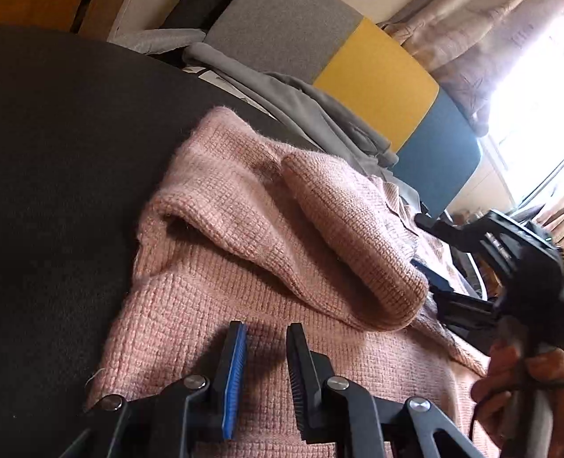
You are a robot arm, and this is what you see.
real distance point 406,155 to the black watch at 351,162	not found
point 224,391 to point 196,275 straight line	6.3 cm
distance between point 315,383 and the pink knit sweater at 371,367	9.7 cm
further back: point 370,351 or point 340,424	point 370,351
